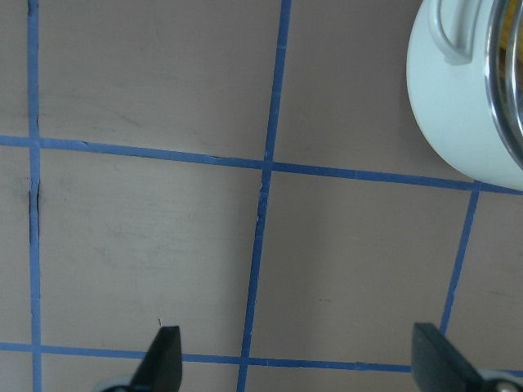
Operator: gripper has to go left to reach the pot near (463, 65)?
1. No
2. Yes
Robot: 1
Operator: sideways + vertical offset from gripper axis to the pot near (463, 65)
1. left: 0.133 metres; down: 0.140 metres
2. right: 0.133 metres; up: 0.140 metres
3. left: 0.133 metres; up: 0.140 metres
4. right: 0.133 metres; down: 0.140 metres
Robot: 2
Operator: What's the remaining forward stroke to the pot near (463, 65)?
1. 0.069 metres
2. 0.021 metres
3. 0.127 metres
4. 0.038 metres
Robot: 3
